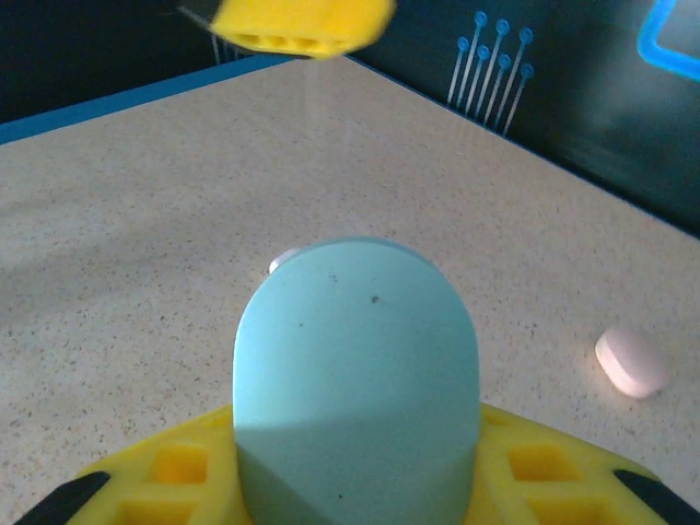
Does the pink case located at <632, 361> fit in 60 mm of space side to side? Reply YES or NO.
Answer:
YES
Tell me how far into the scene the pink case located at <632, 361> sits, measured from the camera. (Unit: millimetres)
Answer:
342
